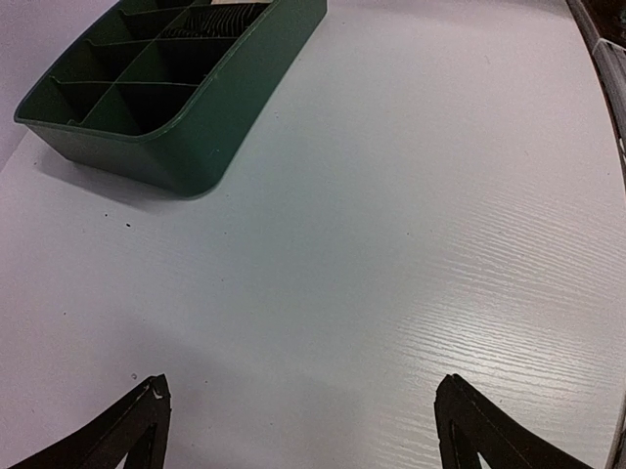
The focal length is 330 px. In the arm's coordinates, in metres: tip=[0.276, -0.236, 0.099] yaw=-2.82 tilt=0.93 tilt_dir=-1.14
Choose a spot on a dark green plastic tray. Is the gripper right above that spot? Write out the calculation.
Dark green plastic tray: pixel (140, 105)
Where the gripper would land: (327, 394)
Gap right in the image: about -0.149 m
Gap up in the image: about 0.214 m
Image right, in the arm's axes = (cos(yaw), sin(yaw)) = (cos(-2.82), sin(-2.82)) = (-0.949, -0.316)
Image up, in the arm's axes = (-sin(yaw), cos(yaw)) = (0.316, -0.949)
Move = gap right * image right + gap up * image up = -0.149 * (-0.949, -0.316) + 0.214 * (0.316, -0.949) = (0.209, -0.156) m
Target = tip + move = (0.276, -0.236) + (0.209, -0.156) = (0.485, -0.392) m
Length of the move = sqrt(0.209^2 + (-0.156)^2) = 0.261 m
Lined up (within 0.02 m)? 0.261 >= 0.02, so no
